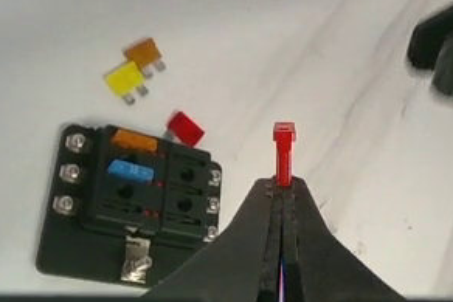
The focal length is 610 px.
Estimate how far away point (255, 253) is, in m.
0.095
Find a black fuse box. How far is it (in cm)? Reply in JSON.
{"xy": [132, 208], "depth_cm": 27.5}
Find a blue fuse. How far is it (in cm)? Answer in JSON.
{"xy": [121, 169], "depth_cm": 27.0}
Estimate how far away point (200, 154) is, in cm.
30.5
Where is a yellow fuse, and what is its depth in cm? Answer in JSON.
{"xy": [124, 79], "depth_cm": 31.7}
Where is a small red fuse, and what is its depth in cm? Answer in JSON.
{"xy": [180, 126], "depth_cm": 32.5}
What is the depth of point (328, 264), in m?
0.093
